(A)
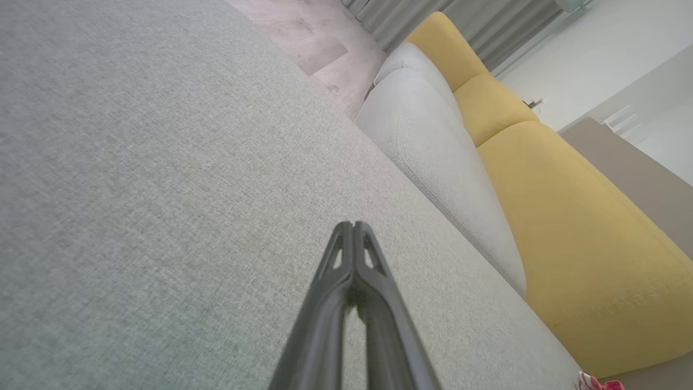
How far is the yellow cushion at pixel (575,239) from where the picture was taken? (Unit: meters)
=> 0.793 meters.
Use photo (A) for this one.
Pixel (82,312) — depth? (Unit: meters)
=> 0.103 meters.
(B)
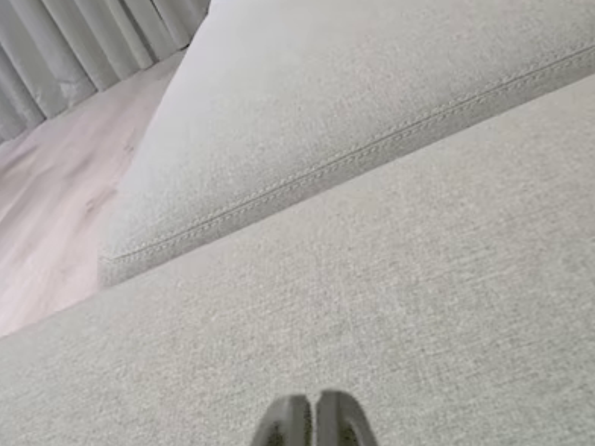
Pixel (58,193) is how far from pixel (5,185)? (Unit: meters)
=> 0.599 meters.
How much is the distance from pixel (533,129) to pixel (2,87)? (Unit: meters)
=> 3.793 meters.
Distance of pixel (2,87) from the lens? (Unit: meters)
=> 3.781 meters.
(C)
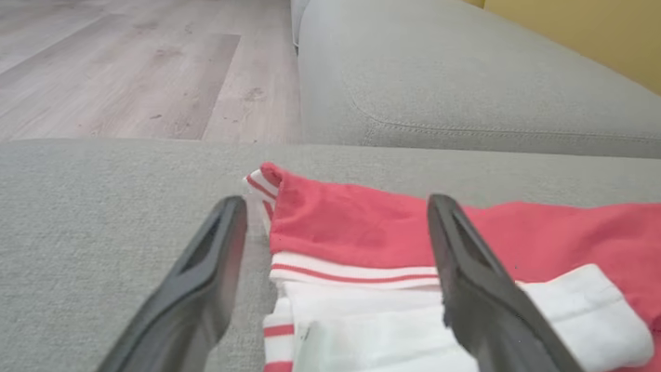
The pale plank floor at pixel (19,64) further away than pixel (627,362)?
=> Yes.
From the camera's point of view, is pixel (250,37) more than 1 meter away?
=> Yes.
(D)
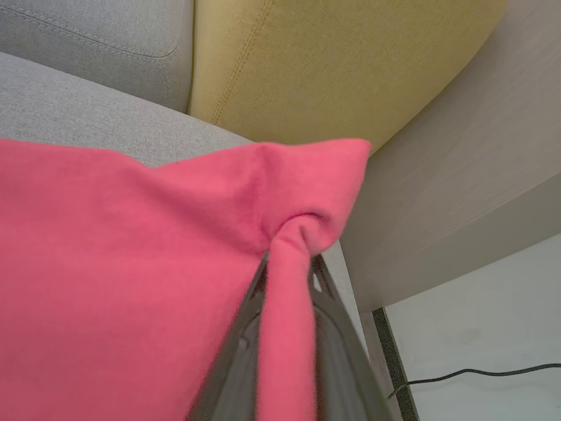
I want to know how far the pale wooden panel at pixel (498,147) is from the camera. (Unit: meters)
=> 0.358 meters.
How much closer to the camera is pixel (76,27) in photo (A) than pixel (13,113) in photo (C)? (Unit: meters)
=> 1.062 meters.
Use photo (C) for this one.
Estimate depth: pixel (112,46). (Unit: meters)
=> 1.848 meters.
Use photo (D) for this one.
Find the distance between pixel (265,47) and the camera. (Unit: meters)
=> 0.344 meters.
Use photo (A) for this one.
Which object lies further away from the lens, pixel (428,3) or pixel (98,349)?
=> Pixel (428,3).
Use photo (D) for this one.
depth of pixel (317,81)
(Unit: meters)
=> 0.366 meters.
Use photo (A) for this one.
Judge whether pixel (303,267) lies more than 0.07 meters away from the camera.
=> Yes.
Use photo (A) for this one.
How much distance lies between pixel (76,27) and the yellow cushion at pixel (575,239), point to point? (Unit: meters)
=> 1.041 meters.
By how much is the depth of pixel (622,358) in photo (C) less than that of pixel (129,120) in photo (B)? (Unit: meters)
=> 2.728 meters.
